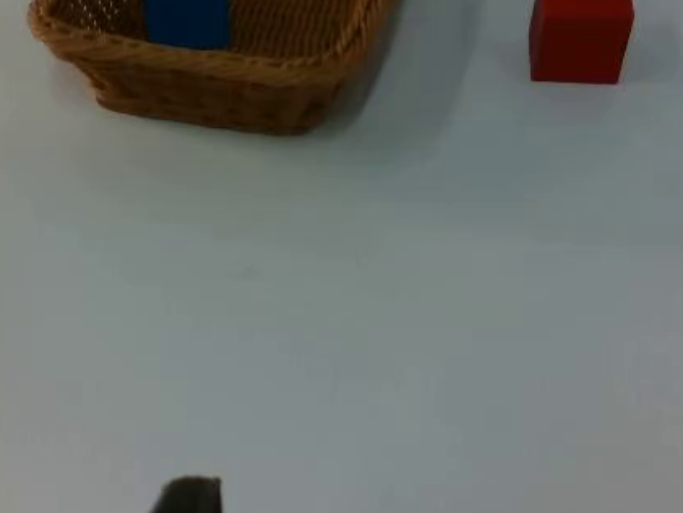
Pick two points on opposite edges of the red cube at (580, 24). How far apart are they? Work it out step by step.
Physical size ≈ 5.4 cm
Opposite edges: (533, 22), (631, 27)
Apparent size = sqrt((631 - 533)^2 + (27 - 22)^2) = 98 px
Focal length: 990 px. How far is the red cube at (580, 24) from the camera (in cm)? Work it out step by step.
Distance = focal length * physical size / apparent size = 990 * 5.4 / 98 = 54.6 cm
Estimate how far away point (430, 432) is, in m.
0.45
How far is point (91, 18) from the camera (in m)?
0.61
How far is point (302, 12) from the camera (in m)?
0.64
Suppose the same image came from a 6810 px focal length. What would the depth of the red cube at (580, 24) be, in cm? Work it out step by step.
Distance = focal length * physical size / apparent size = 6810 * 5.4 / 98 = 375.2 cm
